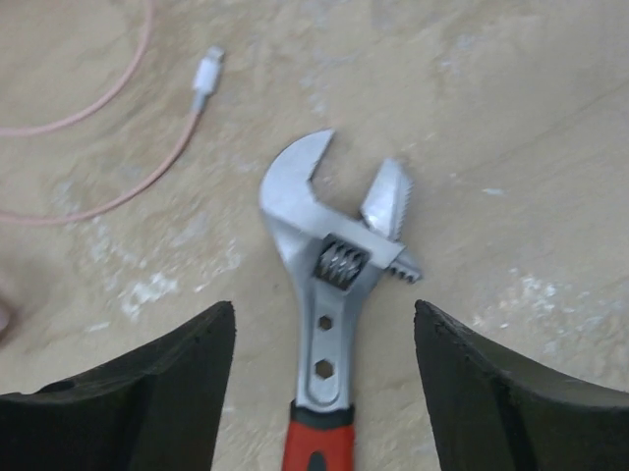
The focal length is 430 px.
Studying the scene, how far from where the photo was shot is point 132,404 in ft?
0.232

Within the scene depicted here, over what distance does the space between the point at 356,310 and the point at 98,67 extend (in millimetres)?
165

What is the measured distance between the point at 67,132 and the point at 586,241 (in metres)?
0.247

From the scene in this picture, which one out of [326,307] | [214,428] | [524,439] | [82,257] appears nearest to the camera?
[524,439]

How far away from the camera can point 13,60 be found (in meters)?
0.207

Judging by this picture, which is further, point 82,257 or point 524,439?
point 82,257

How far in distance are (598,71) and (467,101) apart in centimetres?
6.0

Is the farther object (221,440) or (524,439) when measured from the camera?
(221,440)

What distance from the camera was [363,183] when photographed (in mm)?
196

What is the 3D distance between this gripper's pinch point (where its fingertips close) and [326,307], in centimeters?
3.9

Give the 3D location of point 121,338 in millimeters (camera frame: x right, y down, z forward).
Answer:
(-92, 49, 206)

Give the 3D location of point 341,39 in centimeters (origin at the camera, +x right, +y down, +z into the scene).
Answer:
(1.3, -9.0, 19.6)

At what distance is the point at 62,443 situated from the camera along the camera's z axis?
0.053 m

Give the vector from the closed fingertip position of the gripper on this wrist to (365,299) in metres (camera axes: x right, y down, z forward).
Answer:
(0.020, 0.002, 0.049)

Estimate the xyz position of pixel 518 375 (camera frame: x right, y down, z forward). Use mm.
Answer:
(40, 27, 81)

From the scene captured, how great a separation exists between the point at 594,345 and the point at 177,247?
19.9 cm

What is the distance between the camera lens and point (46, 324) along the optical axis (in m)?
0.208

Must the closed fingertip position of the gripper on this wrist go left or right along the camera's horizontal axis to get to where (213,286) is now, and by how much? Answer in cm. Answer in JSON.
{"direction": "left", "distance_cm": 5.1}

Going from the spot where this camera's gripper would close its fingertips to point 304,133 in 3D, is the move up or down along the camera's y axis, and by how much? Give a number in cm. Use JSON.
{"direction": "up", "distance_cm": 7.5}

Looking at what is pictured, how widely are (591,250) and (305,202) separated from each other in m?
0.132

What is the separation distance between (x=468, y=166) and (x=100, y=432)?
17.6cm

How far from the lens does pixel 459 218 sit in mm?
193

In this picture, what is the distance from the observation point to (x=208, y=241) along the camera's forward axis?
0.202 metres

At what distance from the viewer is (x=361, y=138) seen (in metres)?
0.196

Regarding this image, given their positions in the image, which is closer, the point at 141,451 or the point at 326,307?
the point at 141,451

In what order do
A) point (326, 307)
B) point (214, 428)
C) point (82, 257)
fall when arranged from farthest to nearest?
1. point (82, 257)
2. point (326, 307)
3. point (214, 428)

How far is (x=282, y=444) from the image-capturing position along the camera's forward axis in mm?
201
